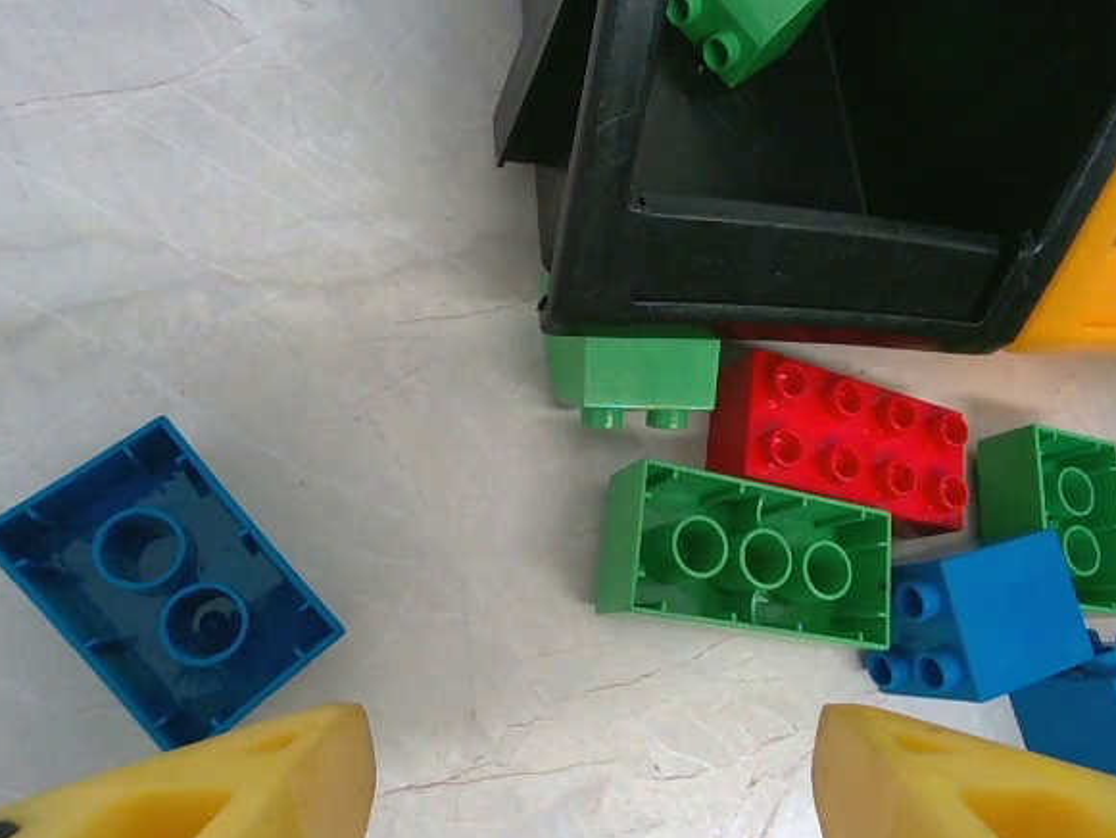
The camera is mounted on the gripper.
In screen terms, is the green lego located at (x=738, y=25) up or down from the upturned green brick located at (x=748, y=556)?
up

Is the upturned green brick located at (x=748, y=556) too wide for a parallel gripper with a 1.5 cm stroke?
yes

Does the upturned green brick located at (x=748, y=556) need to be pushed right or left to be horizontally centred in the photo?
left

